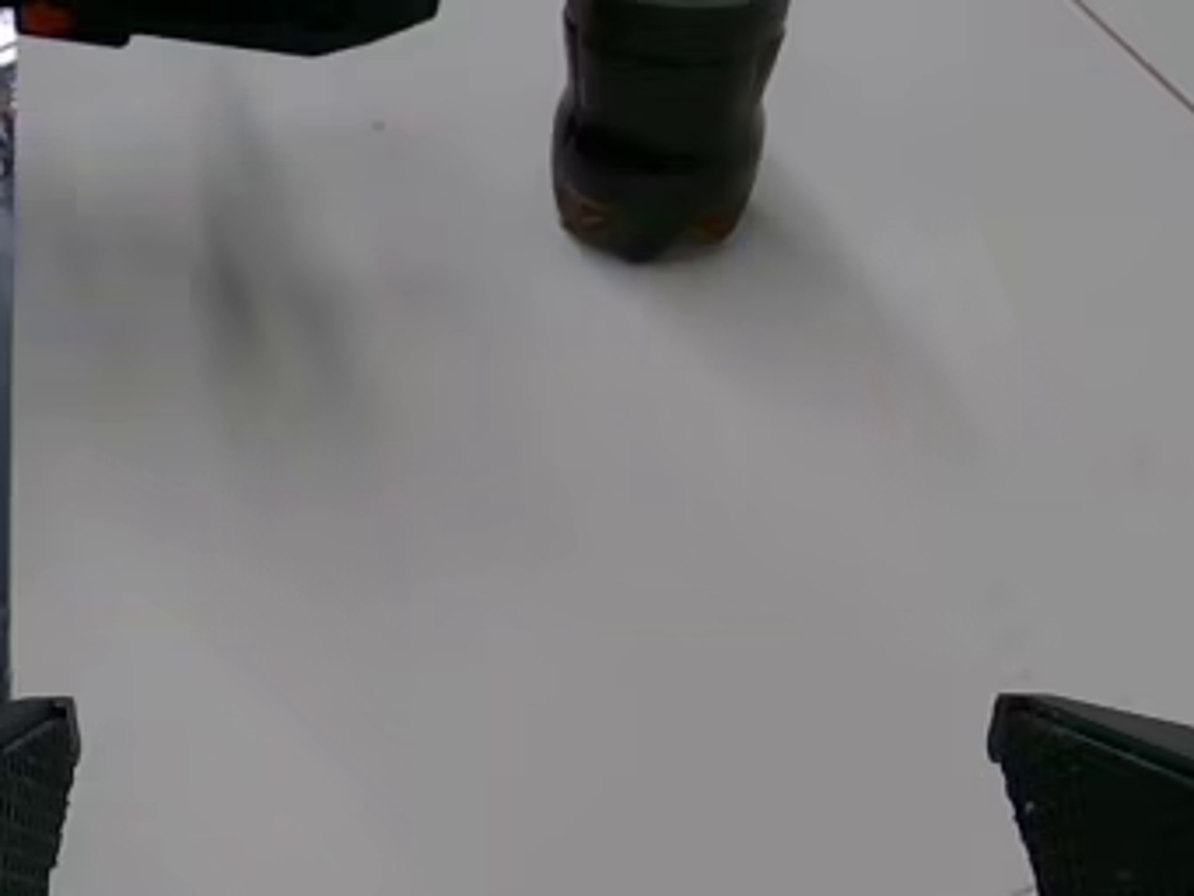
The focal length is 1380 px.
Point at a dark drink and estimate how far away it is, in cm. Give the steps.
Position in the image: (674, 22)
Opposite edges: (568, 80), (760, 101)
Size in the image = sqrt((760 - 568)^2 + (101 - 80)^2) = 193 px
Actual size: about 5.2 cm
Distance from the camera = focal length * actual size / size in the image = 1380 * 5.2 / 193 = 37.2 cm
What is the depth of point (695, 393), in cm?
35.8
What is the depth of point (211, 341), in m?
0.38
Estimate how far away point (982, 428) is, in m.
0.35
